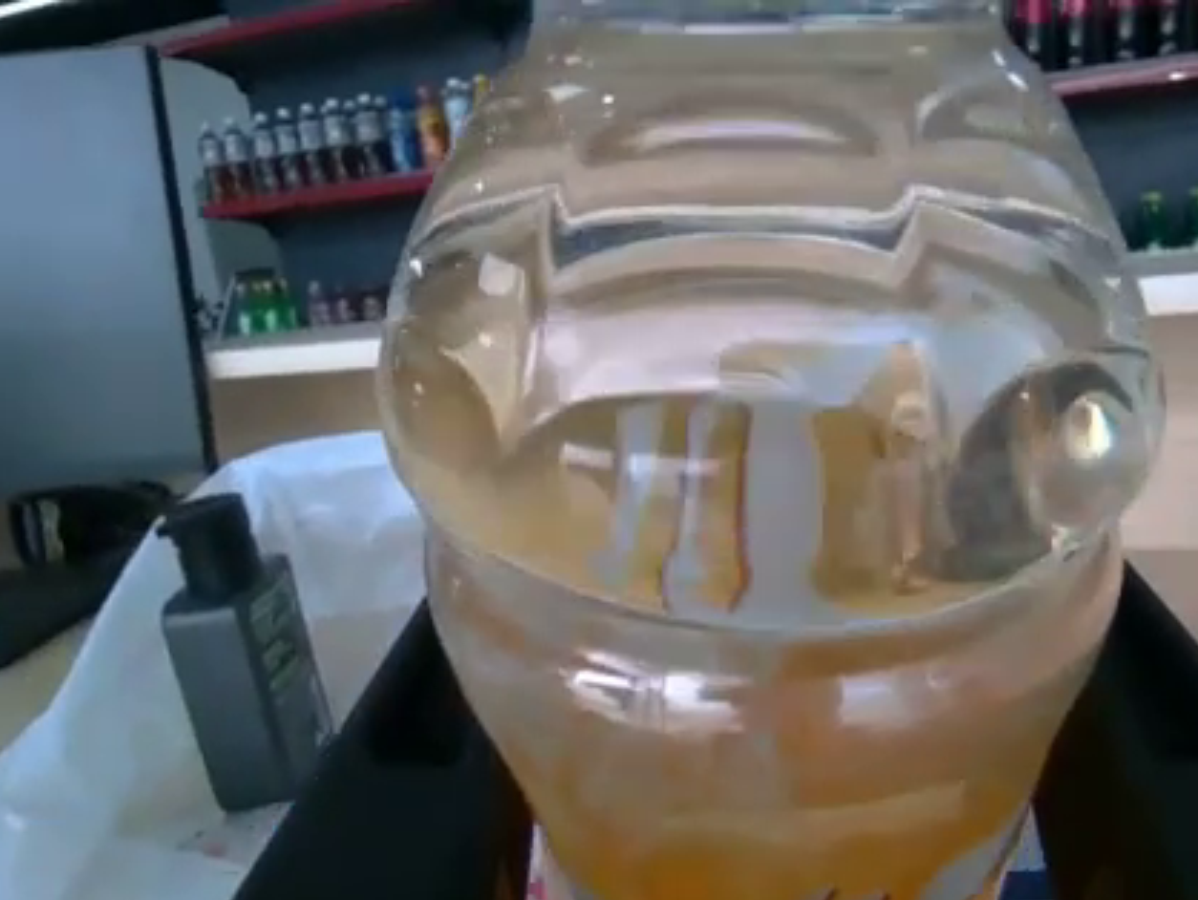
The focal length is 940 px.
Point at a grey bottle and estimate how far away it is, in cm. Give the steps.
Location: (245, 666)
Opposite edges: (173, 668), (305, 632)
Size in the image = √((305 - 173)² + (668 - 632)²) = 137 px
True size ≈ 5.7 cm
Depth = focal length × true size / size in the image = 940 × 5.7 / 137 = 39.1 cm
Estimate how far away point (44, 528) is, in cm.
79.7
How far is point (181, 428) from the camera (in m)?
0.651
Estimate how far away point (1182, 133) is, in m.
1.570
